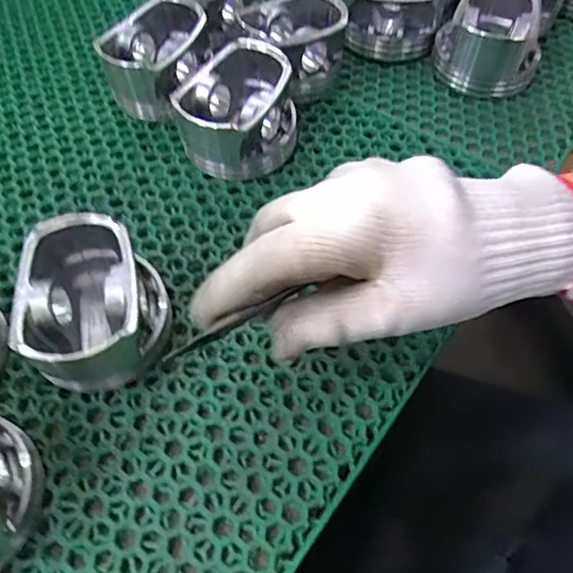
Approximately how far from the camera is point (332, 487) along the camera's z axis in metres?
0.25

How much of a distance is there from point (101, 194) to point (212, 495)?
20.2cm

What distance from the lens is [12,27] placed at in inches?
17.54

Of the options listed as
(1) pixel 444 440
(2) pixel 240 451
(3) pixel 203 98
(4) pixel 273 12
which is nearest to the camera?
(2) pixel 240 451

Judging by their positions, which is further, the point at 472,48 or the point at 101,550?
the point at 472,48

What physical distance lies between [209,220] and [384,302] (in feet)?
0.51

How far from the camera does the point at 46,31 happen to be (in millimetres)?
441

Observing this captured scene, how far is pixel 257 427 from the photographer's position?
26.6 centimetres

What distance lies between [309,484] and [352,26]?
1.094 ft

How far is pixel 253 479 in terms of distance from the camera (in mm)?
253

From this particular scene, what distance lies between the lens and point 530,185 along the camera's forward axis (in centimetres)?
22.9

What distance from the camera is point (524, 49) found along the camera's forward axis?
362 mm

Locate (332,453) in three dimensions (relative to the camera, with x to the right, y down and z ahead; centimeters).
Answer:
(2.2, 8.0, 25.8)

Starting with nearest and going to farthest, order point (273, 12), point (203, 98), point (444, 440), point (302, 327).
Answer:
point (302, 327), point (203, 98), point (273, 12), point (444, 440)

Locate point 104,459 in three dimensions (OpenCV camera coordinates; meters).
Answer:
(-0.087, 0.083, 0.259)

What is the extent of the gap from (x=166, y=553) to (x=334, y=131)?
0.28m

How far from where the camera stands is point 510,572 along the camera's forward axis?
13.78 inches

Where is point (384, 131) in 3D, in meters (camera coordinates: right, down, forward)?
(0.068, -0.107, 0.374)

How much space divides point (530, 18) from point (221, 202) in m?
0.25

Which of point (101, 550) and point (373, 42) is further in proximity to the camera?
point (373, 42)

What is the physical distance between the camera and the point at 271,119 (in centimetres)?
34.0

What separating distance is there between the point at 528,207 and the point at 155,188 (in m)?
0.23

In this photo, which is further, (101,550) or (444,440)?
(444,440)
